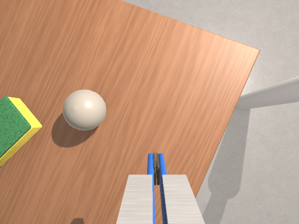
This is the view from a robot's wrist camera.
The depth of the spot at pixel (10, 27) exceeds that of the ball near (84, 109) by 9.3 cm.
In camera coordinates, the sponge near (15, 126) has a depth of 31.2 cm.
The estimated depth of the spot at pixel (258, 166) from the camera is 112.7 cm.
